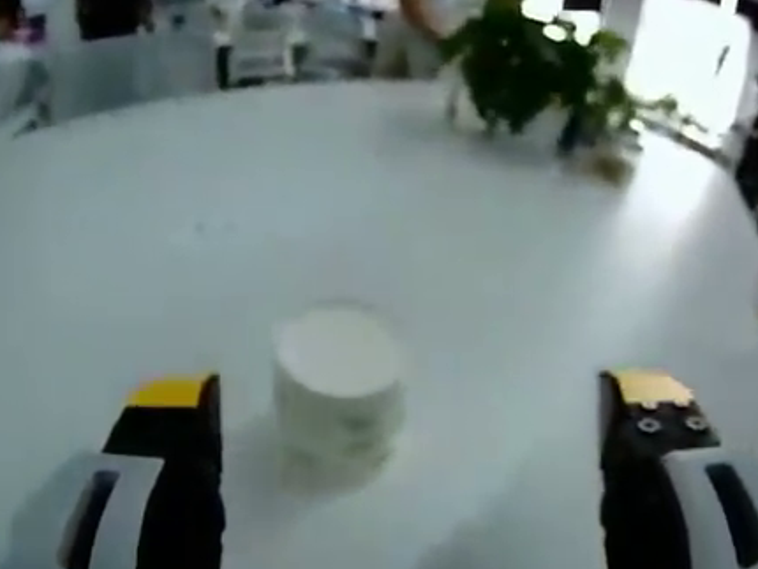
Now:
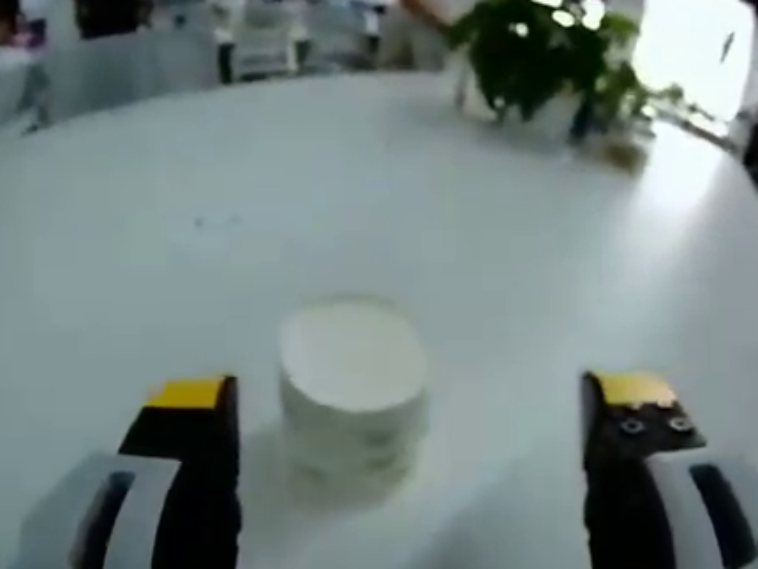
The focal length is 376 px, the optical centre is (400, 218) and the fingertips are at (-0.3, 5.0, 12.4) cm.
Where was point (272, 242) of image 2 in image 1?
[265, 248]
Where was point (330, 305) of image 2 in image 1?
[319, 308]
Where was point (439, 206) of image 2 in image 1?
[427, 217]
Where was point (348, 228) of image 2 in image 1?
[339, 236]
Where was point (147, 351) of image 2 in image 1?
[143, 348]
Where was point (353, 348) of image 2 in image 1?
[339, 347]
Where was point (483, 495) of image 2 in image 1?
[483, 506]
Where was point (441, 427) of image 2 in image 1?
[426, 428]
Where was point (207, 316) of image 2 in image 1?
[201, 316]
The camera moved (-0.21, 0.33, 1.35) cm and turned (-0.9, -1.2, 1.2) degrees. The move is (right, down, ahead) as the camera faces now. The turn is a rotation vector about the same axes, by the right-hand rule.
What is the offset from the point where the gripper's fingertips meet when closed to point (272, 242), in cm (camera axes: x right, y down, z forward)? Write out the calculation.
Match in image 1: (265, 248)
Lens distortion: small
Corrected for the turn = (265, 248) rotated by (0.9, 1.2, -1.2) degrees = (275, 245)
Parallax in x = 275 - 272 = 3 px, too small to triangulate
Depth by eye ≈ 28.9 cm
Right of the camera ≈ -10.3 cm
Down from the camera ≈ 1.9 cm
Offset = (right, down, depth) - fingertips = (-10.3, 1.9, 28.9) - (-0.3, 5.0, 12.4) = (-10.0, -3.1, 16.5) cm
Between the fingers? no
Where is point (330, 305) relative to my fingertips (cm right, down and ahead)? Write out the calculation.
Match in image 1: (319, 308)
Lens distortion: small
Corrected for the turn = (319, 308) rotated by (0.9, 1.2, -1.2) degrees = (329, 303)
Parallax in y = 303 - 305 = -2 px, too small to triangulate
Depth by eye ≈ 13.5 cm
Right of the camera = (x - centre x) × depth / focal length = (330 - 400) × 13.5 / 376 = -2.5 cm
Down from the camera = (y - centre y) × depth / focal length = (305 - 218) × 13.5 / 376 = 3.1 cm
Offset = (right, down, depth) - fingertips = (-2.5, 3.1, 13.5) - (-0.3, 5.0, 12.4) = (-2.2, -1.9, 1.1) cm
Between the fingers? no
